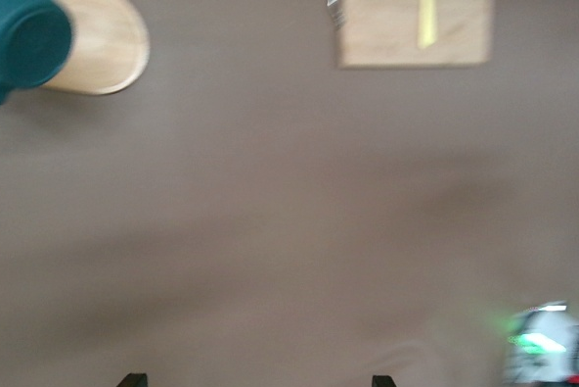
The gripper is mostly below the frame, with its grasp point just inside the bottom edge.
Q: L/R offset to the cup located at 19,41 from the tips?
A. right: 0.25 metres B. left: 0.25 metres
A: B
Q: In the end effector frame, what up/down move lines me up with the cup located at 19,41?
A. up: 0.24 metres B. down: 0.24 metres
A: A
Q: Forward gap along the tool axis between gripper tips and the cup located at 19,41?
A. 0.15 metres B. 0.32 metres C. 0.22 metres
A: C
